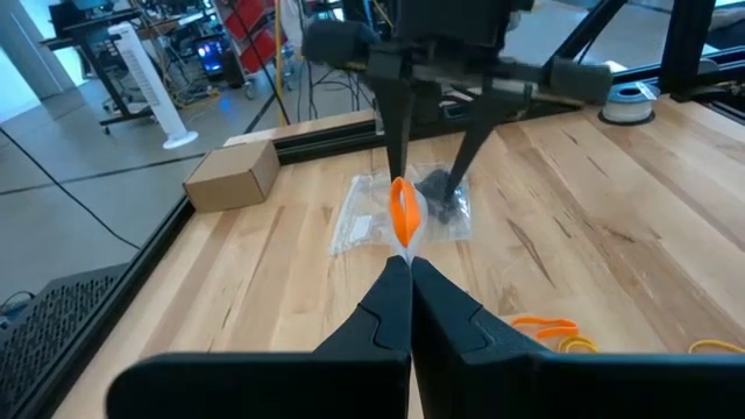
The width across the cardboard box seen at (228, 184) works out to 13.7 centimetres.
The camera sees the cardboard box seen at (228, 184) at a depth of 51.7 centimetres.
